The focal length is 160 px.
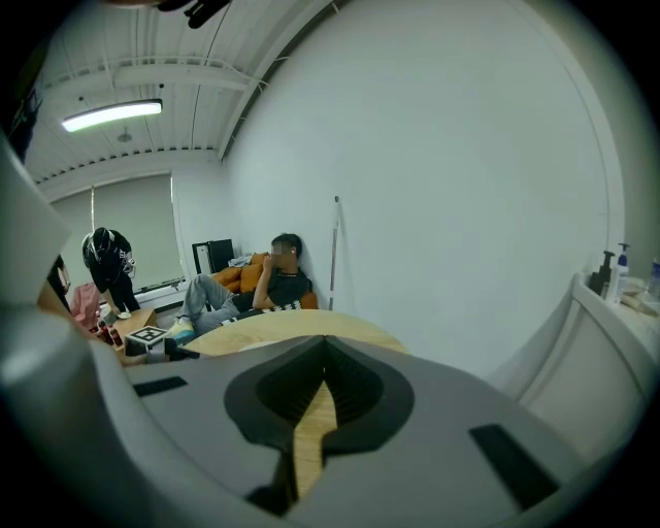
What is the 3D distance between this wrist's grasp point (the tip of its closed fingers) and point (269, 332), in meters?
0.367

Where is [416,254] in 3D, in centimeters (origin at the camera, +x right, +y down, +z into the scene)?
(34.2, -3.0, 57.0)

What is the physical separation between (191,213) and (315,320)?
10.703 ft

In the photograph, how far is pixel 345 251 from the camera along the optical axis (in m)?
0.828

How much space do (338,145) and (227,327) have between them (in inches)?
36.84

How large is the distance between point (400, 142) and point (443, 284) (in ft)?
1.895

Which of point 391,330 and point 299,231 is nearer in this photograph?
point 391,330

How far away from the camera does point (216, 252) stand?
6.898 feet

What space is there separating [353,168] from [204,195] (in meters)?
3.088

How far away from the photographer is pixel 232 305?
0.965 metres

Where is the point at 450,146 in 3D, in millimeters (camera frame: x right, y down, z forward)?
(414, -396, 383)

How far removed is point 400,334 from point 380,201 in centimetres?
63.0

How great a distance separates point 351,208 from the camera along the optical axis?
74.5cm

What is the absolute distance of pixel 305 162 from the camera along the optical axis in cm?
89.8

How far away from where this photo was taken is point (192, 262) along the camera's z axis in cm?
234.2

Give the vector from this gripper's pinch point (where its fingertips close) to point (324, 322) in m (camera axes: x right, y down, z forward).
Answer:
(-0.009, 0.123, 0.328)

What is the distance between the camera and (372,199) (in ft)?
2.143

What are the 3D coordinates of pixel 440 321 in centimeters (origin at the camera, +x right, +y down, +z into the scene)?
(45.4, 24.4, 53.6)

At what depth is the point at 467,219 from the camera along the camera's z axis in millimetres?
411

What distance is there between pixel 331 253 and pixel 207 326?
3.078 feet

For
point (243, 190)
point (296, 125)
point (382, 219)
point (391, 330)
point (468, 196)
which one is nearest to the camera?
point (468, 196)

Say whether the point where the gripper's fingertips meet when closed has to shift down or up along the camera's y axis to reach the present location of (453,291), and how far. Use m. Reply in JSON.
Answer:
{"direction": "down", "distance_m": 0.058}

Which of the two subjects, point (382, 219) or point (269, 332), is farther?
point (382, 219)

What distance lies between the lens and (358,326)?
0.399 meters

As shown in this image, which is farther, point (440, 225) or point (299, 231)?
point (299, 231)

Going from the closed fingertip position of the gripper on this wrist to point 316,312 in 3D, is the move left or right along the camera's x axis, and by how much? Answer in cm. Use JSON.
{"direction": "left", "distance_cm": 3.8}

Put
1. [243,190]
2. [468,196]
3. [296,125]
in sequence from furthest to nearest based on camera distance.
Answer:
[243,190]
[296,125]
[468,196]
